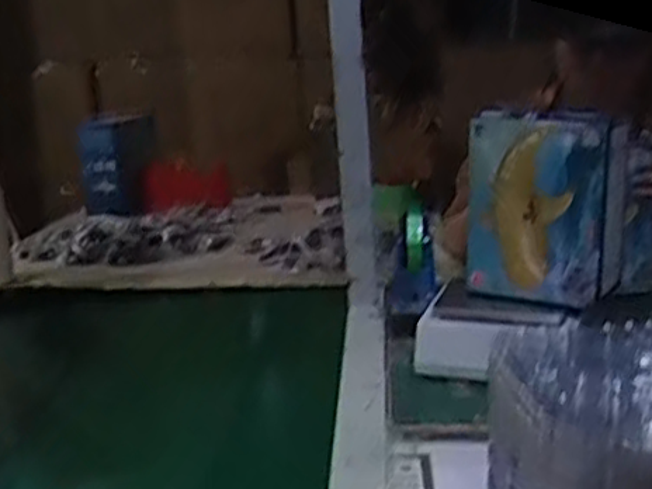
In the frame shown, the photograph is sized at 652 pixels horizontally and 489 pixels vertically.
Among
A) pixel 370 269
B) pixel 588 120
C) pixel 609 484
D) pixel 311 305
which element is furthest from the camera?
pixel 311 305

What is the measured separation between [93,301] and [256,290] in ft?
0.924

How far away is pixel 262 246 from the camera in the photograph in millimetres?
1484

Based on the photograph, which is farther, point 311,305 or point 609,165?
point 311,305

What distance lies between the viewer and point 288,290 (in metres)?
1.372

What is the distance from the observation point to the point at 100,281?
1.334 meters

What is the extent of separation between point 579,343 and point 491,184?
0.416 m

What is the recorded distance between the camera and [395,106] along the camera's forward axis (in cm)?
118.7

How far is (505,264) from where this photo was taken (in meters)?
1.041

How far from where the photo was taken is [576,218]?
98.6 centimetres

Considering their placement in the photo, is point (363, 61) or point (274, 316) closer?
point (363, 61)

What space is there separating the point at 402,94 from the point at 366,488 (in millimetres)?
562

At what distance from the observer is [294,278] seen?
133.4cm

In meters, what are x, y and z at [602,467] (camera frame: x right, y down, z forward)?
(0.144, 0.117, 0.471)

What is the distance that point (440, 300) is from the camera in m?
1.049

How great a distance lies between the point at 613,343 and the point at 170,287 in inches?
34.85

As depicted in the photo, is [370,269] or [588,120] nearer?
[588,120]

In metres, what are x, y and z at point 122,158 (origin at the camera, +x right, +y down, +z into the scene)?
(-0.470, -0.200, 2.048)

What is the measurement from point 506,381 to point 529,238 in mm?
458

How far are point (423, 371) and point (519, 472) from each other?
18.94 inches

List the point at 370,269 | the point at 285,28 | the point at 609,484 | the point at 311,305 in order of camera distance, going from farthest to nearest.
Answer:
the point at 285,28
the point at 311,305
the point at 370,269
the point at 609,484

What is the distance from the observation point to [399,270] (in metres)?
1.208

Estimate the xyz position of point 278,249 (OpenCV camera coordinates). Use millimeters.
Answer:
(-79, 8, 1486)
